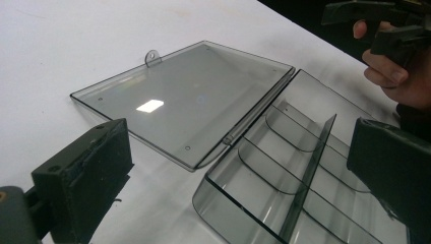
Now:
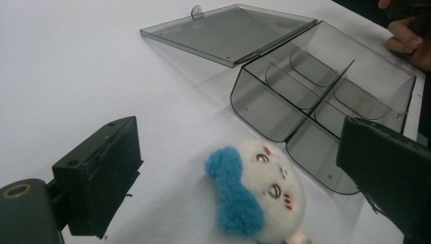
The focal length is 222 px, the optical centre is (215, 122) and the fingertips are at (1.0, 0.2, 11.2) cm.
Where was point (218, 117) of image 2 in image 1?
[177, 227]
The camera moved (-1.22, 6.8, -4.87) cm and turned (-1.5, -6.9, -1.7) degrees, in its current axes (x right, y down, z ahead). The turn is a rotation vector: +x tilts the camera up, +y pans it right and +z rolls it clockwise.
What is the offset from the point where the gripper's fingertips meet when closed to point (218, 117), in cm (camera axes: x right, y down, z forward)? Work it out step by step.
In image 1: (177, 227)
Lens distortion: small
Corrected for the turn = (177, 227) rotated by (1.5, 6.9, 1.7) degrees = (201, 218)
Disparity in y = 218 - 117 = 101 px
Pixels from centre = 218 - 122 = 96 px
Depth = (focal length * move down - pixels from centre * move ahead) / disparity = (222 * 6.8 - 96 * (-4.87)) / 101 = (1509.6 - (-467.52)) / 101 = 1977.12 / 101 = 19.6 cm
Right of the camera = (x - centre x) * depth / focal length = (218 - 215) * 19.6 / 222 = 0.3 cm
Down from the camera = (y - centre y) * depth / focal length = (117 - 122) * 19.6 / 222 = -0.4 cm
From the fingertips = (right, down, depth) - fingertips = (0.3, -0.4, 19.6) - (1.0, 0.2, 11.2) = (-0.7, -0.6, 8.4) cm
Would the fingertips close on that exact spot? no
